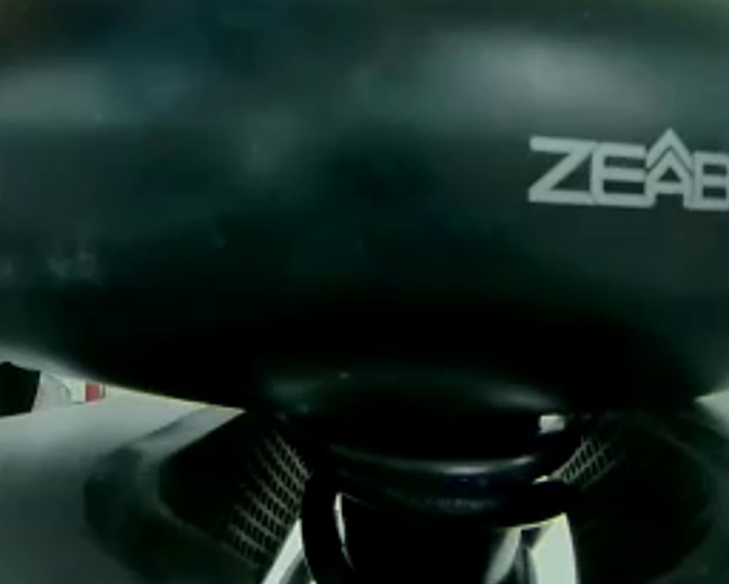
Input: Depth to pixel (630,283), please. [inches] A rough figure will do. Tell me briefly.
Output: Looking through the camera, pixel (630,283) is about 2 inches away.
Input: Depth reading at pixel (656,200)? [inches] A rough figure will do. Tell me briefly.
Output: Looking through the camera, pixel (656,200) is about 2 inches away.
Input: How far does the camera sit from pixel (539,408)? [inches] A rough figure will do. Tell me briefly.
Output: Pixel (539,408) has a depth from the camera of 3 inches.
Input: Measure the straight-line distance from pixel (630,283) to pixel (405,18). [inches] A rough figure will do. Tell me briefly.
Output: distance from pixel (630,283) to pixel (405,18) is roughly 2 inches
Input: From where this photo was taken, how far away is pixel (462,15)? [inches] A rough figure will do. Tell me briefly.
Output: Pixel (462,15) sits 2 inches from the camera.
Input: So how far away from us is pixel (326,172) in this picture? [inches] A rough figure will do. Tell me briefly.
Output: The camera sees pixel (326,172) at a depth of 2 inches.
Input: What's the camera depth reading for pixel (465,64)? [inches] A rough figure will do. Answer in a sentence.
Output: As far as I can tell, pixel (465,64) is 2 inches from the camera.
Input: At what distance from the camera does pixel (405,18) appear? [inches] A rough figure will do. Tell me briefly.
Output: Measured from the camera, pixel (405,18) is 2 inches away.
